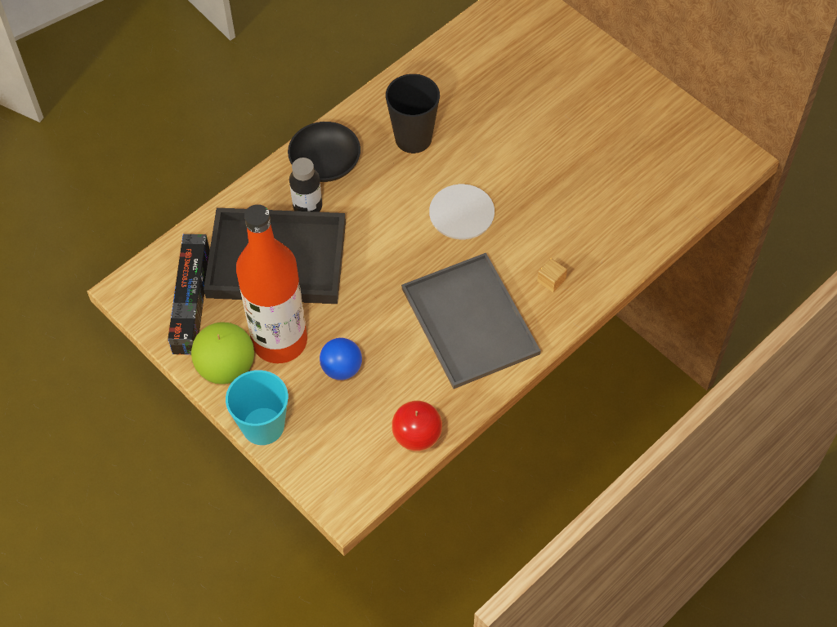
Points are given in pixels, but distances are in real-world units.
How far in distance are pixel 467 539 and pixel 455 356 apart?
0.719 meters

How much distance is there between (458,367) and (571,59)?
1.863 feet

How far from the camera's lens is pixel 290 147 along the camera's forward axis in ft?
7.032

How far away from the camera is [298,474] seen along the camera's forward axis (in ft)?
6.262

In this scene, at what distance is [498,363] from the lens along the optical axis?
1.986m

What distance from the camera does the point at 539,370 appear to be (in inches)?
78.09

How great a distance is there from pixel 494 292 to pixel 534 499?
28.54 inches

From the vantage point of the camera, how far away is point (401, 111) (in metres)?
2.163

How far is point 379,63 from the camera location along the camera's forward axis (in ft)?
10.427

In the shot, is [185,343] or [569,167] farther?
[569,167]

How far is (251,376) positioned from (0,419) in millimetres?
1030

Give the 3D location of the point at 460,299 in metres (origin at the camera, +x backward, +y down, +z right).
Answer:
(-2.038, -0.020, 0.058)

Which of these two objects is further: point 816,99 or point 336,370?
point 816,99

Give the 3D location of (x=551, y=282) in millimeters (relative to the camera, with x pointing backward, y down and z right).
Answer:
(-2028, -42, 183)

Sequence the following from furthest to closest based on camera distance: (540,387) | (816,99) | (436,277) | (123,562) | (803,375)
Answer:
(816,99) → (540,387) → (123,562) → (436,277) → (803,375)

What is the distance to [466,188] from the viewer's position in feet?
6.990

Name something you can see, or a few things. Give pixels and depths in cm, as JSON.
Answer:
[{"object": "box", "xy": [189, 293], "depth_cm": 199.9}]

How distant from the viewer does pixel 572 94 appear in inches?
87.49
